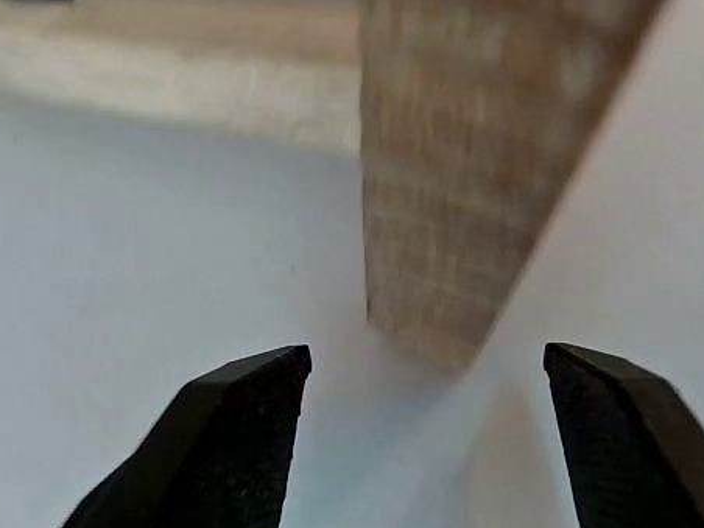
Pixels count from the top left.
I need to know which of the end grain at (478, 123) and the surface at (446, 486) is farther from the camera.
The surface at (446, 486), I'd say.
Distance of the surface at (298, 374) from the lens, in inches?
Roughly 3.6 in from the viewpoint.
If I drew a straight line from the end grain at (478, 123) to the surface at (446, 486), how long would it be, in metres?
Somewhere around 0.077 m.
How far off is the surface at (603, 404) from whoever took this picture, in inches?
The depth is 2.7 in.
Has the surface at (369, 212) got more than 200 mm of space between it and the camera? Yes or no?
No
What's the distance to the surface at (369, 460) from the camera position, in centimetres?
Its depth is about 10.4 cm.
